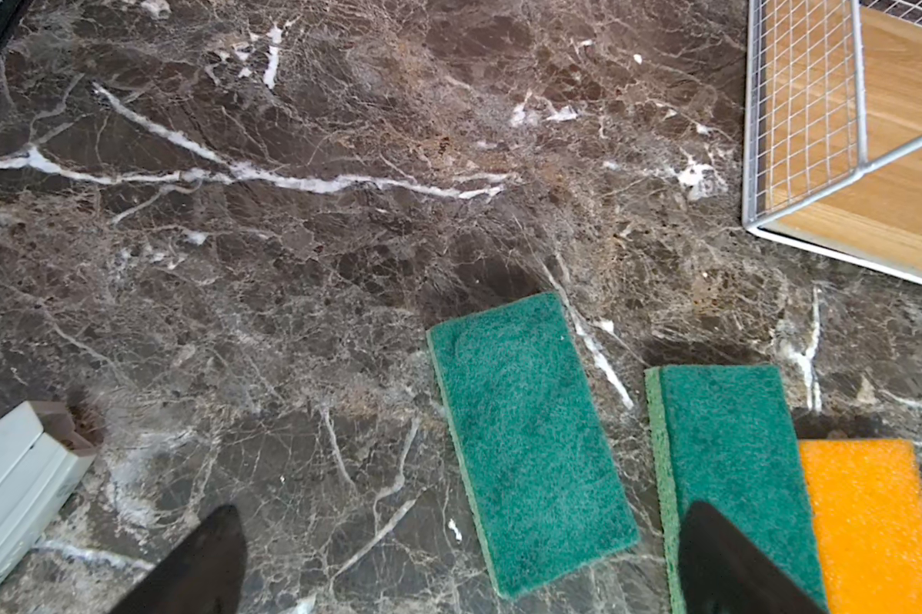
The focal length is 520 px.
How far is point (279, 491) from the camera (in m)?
0.239
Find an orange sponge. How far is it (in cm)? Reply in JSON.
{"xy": [890, 602], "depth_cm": 25.1}
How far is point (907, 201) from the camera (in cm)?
33.4
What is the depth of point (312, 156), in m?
0.291
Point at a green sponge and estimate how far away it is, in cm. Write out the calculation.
Pixel: (552, 515)
Edges: (461, 466), (597, 420)
Span in the image = √((597 - 461)² + (466 - 420)²) = 144 px
Actual span ≈ 7.0 cm
Distance from the camera = focal length · actual span / span in the image = 520 · 7.0 / 144 = 25.3 cm
